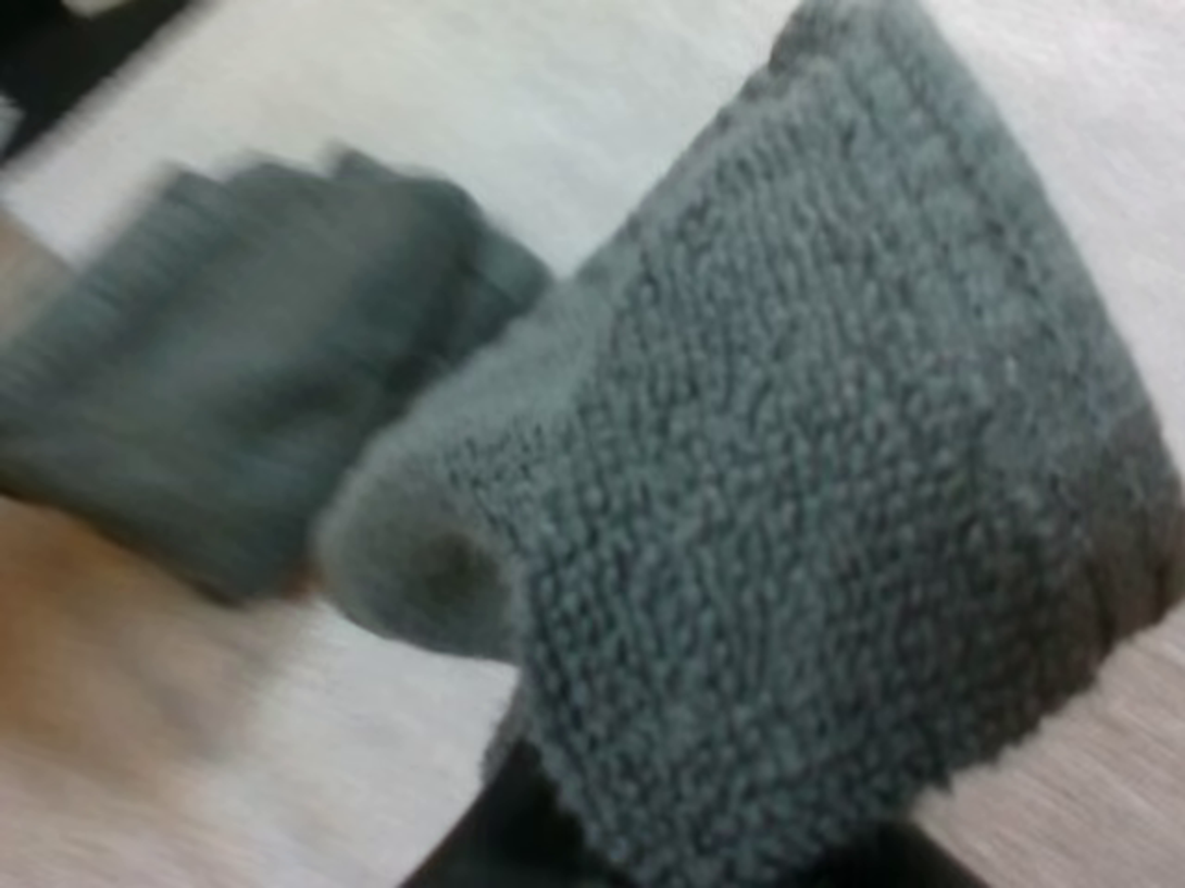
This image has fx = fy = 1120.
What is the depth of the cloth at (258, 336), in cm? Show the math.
Physical size ≈ 14.8 cm
Edge pixels: (96, 525), (398, 174)
Size in the image = √((398 − 96)² + (525 − 174)²) = 463 px
Depth = focal length × physical size / size in the image = 1120 × 14.8 / 463 = 35.8 cm
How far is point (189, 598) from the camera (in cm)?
38.0
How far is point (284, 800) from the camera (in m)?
0.339
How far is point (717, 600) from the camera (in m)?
0.093
